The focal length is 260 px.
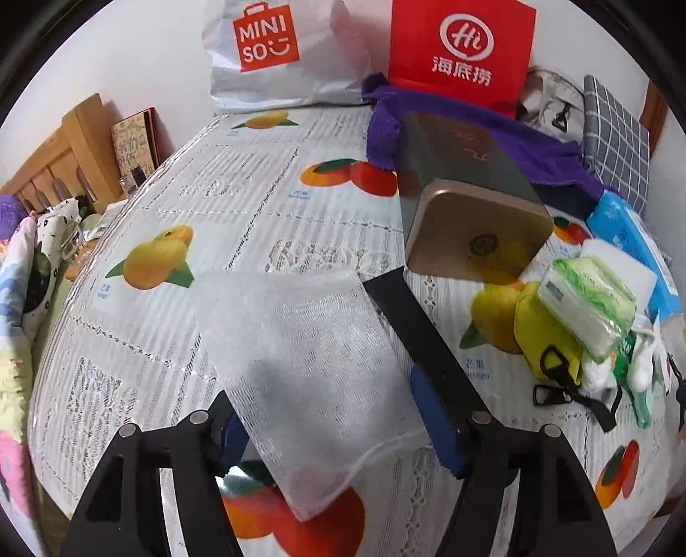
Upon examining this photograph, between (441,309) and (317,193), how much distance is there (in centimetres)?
12.7

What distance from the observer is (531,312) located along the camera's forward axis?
0.407 ft

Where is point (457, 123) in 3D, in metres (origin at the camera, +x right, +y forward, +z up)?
(0.092, 0.156, 0.135)

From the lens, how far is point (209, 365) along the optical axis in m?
0.12

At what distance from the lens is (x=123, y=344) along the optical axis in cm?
12.2

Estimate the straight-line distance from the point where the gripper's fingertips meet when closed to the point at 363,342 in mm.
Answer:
18

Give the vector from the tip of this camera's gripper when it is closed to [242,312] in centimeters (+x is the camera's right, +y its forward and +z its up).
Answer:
(-5.2, 0.6, 2.7)

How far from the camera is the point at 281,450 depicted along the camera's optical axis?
0.10 m

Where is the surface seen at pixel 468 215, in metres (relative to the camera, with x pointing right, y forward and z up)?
(0.063, 0.113, 0.040)

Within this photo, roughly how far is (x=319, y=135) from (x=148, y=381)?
0.926 ft

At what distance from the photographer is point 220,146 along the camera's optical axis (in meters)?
0.25

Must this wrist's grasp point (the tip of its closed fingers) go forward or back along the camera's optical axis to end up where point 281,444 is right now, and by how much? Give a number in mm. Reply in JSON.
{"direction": "back", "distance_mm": 31}

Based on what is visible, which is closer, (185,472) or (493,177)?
(185,472)

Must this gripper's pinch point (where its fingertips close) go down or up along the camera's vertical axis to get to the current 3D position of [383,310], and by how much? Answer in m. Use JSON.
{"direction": "up", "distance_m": 0.028}

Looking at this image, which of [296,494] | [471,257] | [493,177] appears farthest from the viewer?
[471,257]

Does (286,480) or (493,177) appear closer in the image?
(286,480)

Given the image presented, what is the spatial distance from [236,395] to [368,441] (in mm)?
62

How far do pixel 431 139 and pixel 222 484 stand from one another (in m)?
0.22

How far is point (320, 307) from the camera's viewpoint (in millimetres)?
141

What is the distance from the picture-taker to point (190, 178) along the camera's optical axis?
21.4cm

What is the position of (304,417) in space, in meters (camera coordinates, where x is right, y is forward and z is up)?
(-0.016, 0.109, -0.053)

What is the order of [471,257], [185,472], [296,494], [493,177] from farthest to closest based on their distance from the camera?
[471,257], [493,177], [296,494], [185,472]

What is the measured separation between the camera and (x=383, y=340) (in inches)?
5.18

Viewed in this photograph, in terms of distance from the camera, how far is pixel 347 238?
169mm

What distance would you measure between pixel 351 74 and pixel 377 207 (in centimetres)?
26.1

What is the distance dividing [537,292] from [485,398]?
2.39 inches
